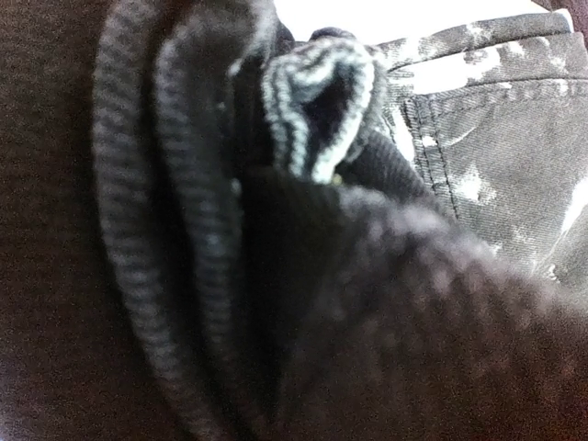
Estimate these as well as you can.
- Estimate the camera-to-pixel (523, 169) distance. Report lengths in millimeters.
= 232
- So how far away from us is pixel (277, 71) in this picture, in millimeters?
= 89
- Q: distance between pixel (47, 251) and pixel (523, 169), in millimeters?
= 330
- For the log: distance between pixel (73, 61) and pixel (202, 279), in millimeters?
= 70
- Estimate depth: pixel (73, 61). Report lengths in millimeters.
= 65
